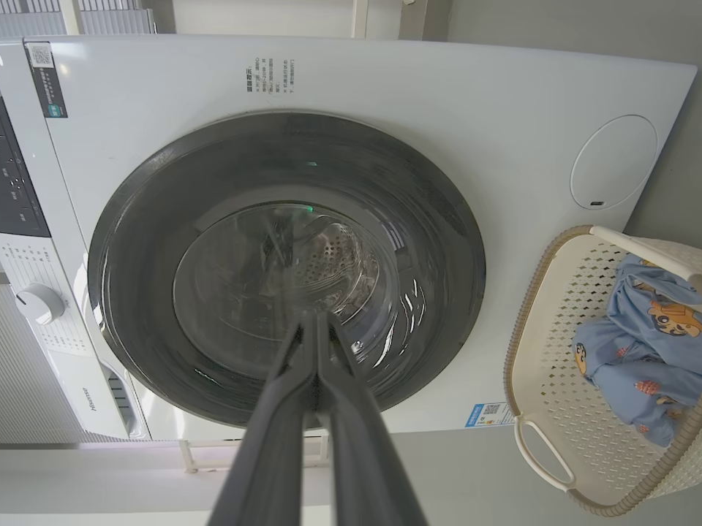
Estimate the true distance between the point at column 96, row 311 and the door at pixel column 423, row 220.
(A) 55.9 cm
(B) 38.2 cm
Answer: (B)
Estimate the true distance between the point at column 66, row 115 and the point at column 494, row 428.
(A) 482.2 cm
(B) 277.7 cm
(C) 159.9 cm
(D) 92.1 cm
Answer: (D)
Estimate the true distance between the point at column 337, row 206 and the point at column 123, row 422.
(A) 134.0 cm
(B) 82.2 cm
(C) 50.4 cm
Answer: (C)
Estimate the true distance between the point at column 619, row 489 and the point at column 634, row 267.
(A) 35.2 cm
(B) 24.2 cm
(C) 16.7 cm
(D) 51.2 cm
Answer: (B)
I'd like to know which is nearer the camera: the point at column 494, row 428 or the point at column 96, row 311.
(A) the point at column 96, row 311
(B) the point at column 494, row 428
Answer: (A)
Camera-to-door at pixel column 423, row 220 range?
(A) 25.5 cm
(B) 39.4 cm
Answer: (B)
